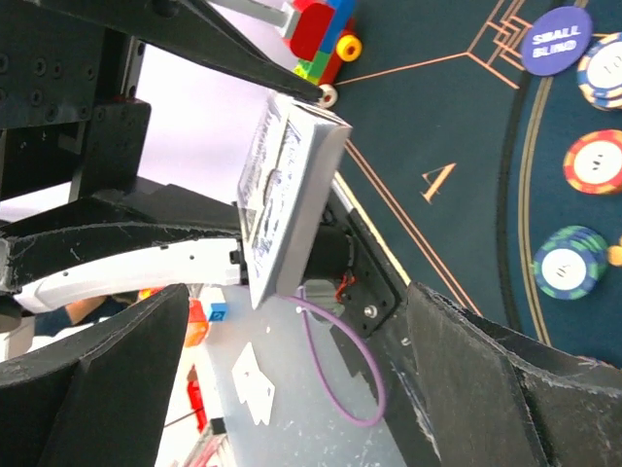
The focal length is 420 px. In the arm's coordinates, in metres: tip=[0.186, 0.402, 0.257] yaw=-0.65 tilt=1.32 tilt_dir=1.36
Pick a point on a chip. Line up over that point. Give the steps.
Chip: pixel (606, 155)
Going straight down, the gripper lands at: (612, 327)
Error right in the image ≈ 0.024 m
Error up in the image ≈ 0.105 m
Image right, in the arm's axes = (cos(yaw), sin(yaw)) = (cos(-0.65), sin(-0.65)) = (0.796, -0.605)
Image up, in the arm's axes = (-sin(yaw), cos(yaw)) = (0.605, 0.796)
Move = error right × image right + error up × image up = 0.024 × (0.796, -0.605) + 0.105 × (0.605, 0.796) = (0.083, 0.069) m
New position = tip + move = (0.186, 0.402) + (0.083, 0.069) = (0.269, 0.471) m
Length of the move = √(0.083² + 0.069²) = 0.108 m
Lined up already (within 0.02 m)? 0.108 ≥ 0.02, so no
